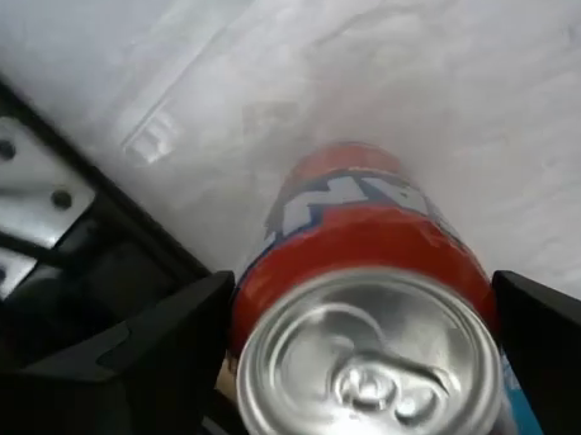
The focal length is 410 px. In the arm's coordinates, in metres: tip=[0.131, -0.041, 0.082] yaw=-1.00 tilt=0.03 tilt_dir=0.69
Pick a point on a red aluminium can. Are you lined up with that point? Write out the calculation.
Red aluminium can: at (407, 239)
Where the gripper would land: (359, 287)
Offset right in the image ≈ 0.007 m
Offset up in the image ≈ 0.023 m
Image right, in the arm's axes = (cos(yaw), sin(yaw)) = (cos(-1.00), sin(-1.00)) = (0.540, -0.841)
Image up, in the arm's axes = (-sin(yaw), cos(yaw)) = (0.841, 0.540)
Move = offset right × image right + offset up × image up = 0.007 × (0.540, -0.841) + 0.023 × (0.841, 0.540) = (0.023, 0.007) m
Goal = tip + move = (0.131, -0.041) + (0.023, 0.007) = (0.154, -0.034) m
Distance to move = √(0.023² + 0.007²) = 0.024 m
Lined up (within 0.02 m)? 0.024 ≥ 0.02, so no
